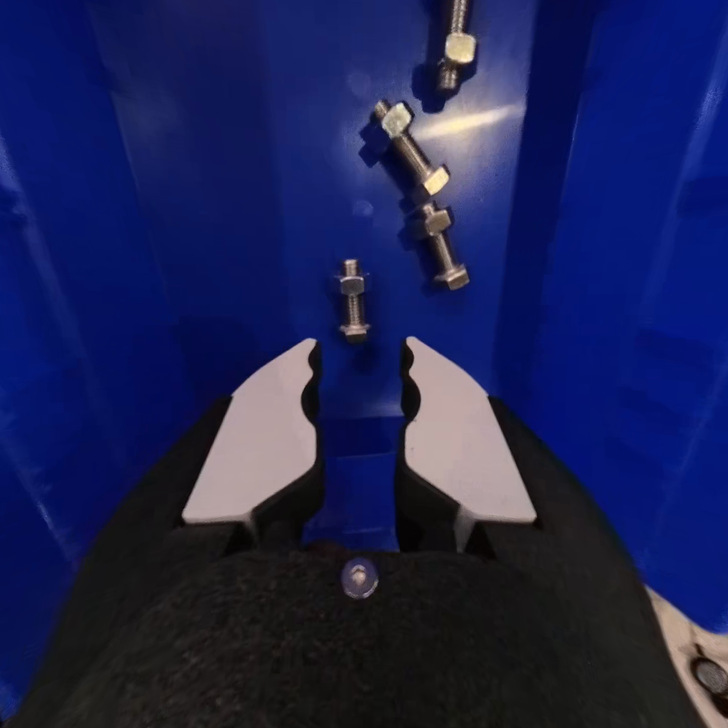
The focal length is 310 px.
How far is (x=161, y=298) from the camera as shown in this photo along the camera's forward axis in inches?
5.44

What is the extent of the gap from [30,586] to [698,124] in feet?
0.759

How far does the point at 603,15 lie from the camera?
0.114 metres

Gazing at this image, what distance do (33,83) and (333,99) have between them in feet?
0.300

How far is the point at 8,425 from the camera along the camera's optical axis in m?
0.077

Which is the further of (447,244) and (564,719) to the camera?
(447,244)

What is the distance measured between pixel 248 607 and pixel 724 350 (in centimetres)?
13.8

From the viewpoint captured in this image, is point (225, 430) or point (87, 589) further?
point (225, 430)

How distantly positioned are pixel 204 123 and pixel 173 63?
19 mm

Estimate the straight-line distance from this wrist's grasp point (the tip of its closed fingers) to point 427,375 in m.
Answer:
0.049

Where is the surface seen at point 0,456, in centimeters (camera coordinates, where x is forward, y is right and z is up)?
(7.6, -9.0, -2.3)

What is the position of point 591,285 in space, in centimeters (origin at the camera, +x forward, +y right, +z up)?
(12.9, 9.6, 3.3)

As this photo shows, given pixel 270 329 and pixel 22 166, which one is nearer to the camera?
pixel 22 166

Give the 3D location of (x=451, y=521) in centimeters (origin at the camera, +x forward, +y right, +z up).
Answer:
(6.4, 1.8, -3.3)

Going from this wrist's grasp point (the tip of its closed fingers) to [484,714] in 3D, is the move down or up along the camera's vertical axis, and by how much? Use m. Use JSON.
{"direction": "down", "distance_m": 0.052}

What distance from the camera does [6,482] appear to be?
0.077 m

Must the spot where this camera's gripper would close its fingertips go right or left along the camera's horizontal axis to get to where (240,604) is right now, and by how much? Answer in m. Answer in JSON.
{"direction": "left", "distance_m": 0.017}

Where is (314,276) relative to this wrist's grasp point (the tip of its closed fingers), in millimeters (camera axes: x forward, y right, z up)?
(1, -22, 32)

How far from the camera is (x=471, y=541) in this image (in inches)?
2.52

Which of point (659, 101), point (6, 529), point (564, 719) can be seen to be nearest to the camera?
point (564, 719)

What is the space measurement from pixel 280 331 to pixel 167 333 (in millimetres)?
50

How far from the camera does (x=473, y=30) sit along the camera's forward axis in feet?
0.383

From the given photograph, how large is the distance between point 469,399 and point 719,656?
22.81 inches

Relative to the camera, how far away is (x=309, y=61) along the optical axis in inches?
4.54

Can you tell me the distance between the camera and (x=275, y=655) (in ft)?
0.135

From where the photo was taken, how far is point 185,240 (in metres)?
0.133

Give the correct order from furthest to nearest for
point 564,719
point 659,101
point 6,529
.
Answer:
point 659,101
point 6,529
point 564,719
